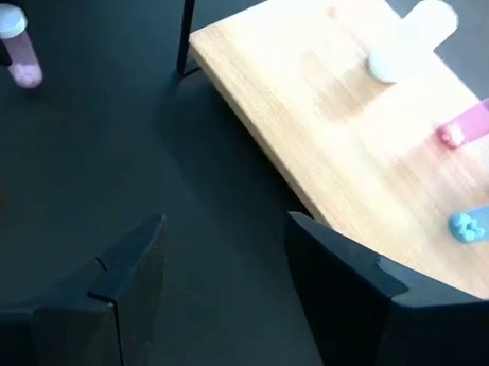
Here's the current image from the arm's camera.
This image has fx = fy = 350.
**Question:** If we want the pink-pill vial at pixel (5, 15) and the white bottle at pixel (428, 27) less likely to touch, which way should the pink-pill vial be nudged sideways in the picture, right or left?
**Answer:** left

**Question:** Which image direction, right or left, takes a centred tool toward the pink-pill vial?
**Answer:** left

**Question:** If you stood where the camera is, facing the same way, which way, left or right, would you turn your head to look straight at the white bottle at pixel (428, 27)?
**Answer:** right

